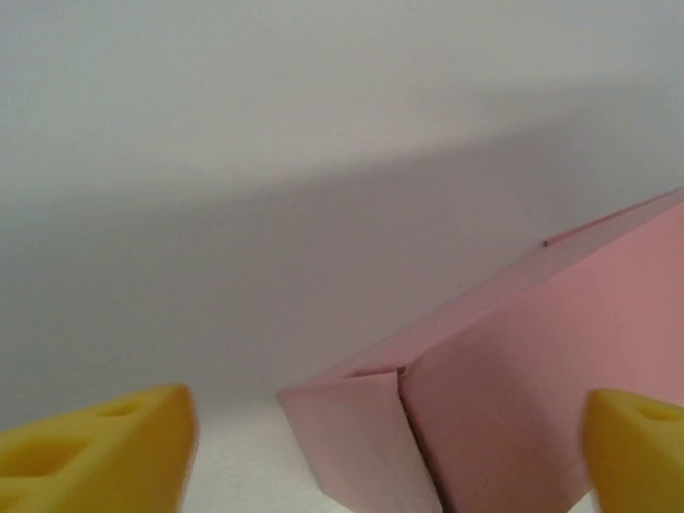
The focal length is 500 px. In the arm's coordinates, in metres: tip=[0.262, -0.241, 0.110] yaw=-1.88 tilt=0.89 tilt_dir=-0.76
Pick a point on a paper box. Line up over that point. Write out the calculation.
Paper box: at (441, 430)
Spot straight below the gripper: (385, 411)
Gap right in the image: about 0.008 m
Gap up in the image: about -0.004 m
Image right, in the arm's axes = (cos(yaw), sin(yaw)) = (cos(-1.88), sin(-1.88)) = (-0.304, -0.953)
Image up, in the arm's axes = (-sin(yaw), cos(yaw)) = (0.953, -0.304)
Move = gap right * image right + gap up * image up = 0.008 * (-0.304, -0.953) + (-0.004) * (0.953, -0.304) = (-0.006, -0.006) m
Goal = tip + move = (0.262, -0.241) + (-0.006, -0.006) = (0.256, -0.247) m
Length of the move = sqrt((-0.006)^2 + (-0.006)^2) = 0.008 m
Lined up before the move (within 0.02 m)? 0.008 < 0.02, so yes
